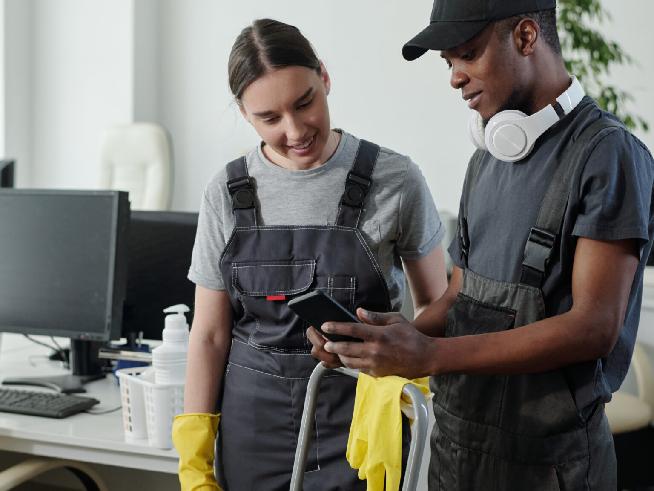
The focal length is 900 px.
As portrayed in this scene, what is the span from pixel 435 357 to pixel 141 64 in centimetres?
522

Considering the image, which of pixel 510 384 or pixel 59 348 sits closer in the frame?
pixel 510 384

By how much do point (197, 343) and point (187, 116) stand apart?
15.6ft

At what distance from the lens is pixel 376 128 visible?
564cm

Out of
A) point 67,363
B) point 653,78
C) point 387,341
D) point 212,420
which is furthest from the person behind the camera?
point 653,78

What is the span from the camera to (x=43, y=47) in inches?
238

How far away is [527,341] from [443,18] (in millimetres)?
445

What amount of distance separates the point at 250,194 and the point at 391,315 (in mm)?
425

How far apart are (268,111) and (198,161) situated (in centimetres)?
469

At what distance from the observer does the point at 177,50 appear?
6.15 meters

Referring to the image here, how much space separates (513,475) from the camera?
1.21 metres

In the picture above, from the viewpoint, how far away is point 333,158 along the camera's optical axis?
154 cm

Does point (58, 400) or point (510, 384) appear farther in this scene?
point (58, 400)

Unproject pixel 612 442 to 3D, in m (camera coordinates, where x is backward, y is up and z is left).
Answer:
(-1.24, -0.27, -0.39)

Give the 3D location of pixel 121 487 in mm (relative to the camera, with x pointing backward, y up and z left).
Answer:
(-2363, -645, 547)

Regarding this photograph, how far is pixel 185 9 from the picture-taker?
20.1 ft

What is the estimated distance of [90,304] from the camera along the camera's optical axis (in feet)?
7.22

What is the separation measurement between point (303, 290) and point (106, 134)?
13.6 ft

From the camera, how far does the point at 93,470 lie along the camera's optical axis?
6.93ft

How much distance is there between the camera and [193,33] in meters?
6.10

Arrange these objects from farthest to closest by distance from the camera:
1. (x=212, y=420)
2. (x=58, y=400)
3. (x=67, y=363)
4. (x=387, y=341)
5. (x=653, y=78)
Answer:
(x=653, y=78)
(x=67, y=363)
(x=58, y=400)
(x=212, y=420)
(x=387, y=341)

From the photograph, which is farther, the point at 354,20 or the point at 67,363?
the point at 354,20

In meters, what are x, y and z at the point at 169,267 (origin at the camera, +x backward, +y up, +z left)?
(-2.32, -0.06, 0.41)
